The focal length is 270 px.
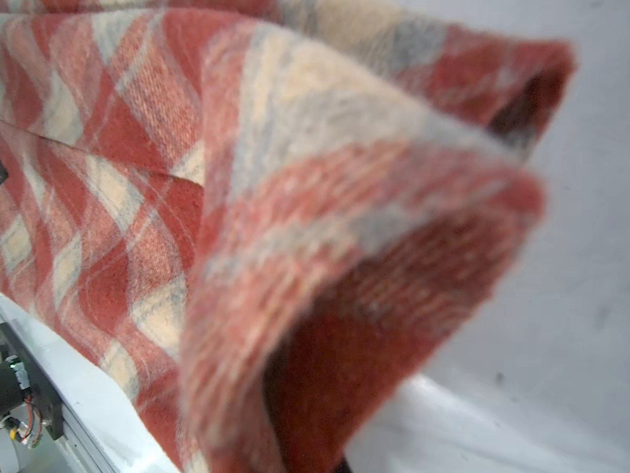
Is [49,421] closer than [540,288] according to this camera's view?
No

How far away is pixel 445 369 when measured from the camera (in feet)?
0.325

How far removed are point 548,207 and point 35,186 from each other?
0.296 m

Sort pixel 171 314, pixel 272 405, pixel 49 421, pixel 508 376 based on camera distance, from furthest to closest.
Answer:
pixel 49 421
pixel 171 314
pixel 508 376
pixel 272 405

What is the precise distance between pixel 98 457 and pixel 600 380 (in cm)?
42.8

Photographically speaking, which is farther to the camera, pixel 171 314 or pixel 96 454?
pixel 96 454

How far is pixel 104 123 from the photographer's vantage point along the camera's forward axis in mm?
130

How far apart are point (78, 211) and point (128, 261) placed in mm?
59

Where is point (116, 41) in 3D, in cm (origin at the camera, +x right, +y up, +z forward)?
(-9.0, 8.2, 11.2)

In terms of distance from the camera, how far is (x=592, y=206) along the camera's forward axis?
7.6 centimetres

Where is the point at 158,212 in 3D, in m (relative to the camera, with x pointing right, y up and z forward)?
(-0.080, 0.011, 0.128)

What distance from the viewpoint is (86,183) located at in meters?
0.153

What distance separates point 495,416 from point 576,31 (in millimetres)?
105

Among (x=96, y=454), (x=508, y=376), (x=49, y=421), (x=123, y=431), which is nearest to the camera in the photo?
(x=508, y=376)

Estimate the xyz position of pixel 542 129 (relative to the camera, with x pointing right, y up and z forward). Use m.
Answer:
(0.062, 0.027, 0.079)

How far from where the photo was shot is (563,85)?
0.246ft

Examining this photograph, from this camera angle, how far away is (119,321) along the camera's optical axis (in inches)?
5.99

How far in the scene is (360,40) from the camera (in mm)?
79

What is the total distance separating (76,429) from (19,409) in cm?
13.3

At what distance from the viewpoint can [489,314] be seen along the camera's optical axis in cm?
9.1

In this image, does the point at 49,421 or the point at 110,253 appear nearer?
the point at 110,253

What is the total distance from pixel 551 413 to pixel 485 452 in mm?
25

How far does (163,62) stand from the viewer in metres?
0.101
